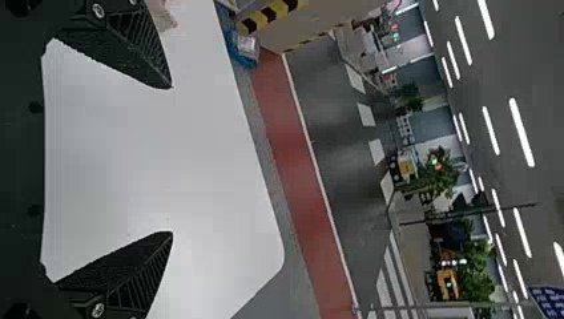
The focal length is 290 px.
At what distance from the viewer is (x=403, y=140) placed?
14241mm

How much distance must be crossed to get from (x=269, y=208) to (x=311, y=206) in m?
2.251

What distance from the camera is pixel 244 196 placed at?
0.499m

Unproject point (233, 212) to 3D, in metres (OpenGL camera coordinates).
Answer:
(-0.085, -0.086, -0.464)

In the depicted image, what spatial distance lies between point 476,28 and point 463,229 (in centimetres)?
848.8

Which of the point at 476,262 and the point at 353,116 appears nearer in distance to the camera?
the point at 353,116

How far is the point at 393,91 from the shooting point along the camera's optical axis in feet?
45.498

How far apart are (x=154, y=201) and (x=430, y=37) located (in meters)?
14.491

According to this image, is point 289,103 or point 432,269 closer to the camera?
point 289,103

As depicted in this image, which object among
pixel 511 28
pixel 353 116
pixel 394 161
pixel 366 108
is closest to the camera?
pixel 511 28

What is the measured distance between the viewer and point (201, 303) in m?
0.361

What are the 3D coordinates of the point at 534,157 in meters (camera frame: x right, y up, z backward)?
(4.250, 0.014, -4.909)

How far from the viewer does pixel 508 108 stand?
5471 millimetres

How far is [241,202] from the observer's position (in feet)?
1.604

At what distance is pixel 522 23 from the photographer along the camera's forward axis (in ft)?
12.884

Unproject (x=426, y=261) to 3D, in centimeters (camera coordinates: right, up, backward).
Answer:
(442.7, -325.9, -907.8)

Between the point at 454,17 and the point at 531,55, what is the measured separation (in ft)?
14.116

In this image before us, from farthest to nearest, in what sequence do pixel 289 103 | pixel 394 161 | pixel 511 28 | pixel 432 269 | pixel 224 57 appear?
pixel 432 269 > pixel 394 161 > pixel 511 28 > pixel 289 103 > pixel 224 57

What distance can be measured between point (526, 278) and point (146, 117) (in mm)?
10844

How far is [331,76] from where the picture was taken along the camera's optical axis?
16.540 feet

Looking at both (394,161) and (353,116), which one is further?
(394,161)

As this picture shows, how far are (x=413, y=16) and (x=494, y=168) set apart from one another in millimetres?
7902

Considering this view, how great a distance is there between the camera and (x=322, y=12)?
7.920ft
